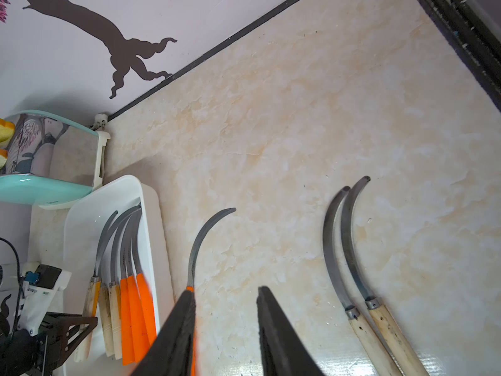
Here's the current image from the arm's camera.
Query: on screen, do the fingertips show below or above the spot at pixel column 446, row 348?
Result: above
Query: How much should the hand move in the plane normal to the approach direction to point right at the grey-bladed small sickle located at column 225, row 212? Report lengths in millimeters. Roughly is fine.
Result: 3 mm left, 150 mm down
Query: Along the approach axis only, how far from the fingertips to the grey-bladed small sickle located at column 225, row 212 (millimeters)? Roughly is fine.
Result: 287 mm
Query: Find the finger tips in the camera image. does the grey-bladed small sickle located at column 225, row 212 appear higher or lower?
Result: higher
